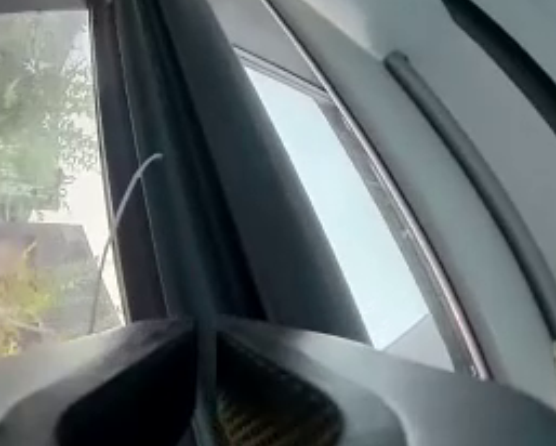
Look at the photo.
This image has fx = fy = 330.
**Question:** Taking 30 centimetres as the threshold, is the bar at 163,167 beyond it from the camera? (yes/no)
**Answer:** No

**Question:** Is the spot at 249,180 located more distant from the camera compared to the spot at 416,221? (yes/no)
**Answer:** No

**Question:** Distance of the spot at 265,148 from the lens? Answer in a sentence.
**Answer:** The spot at 265,148 has a depth from the camera of 19.0 centimetres.

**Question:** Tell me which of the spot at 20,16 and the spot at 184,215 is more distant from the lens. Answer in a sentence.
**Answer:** For the spot at 20,16 versus the spot at 184,215, the deeper object is the spot at 20,16.

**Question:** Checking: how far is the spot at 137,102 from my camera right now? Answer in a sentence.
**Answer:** The camera depth at the spot at 137,102 is 18.7 centimetres.

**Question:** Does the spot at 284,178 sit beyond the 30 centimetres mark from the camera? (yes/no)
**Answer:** No

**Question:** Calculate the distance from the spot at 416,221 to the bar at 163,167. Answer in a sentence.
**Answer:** The straight-line distance between the spot at 416,221 and the bar at 163,167 is 16.8 centimetres.

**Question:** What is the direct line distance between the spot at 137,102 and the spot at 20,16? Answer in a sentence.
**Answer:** Measured in 3D, the distance from the spot at 137,102 to the spot at 20,16 is 30.6 centimetres.

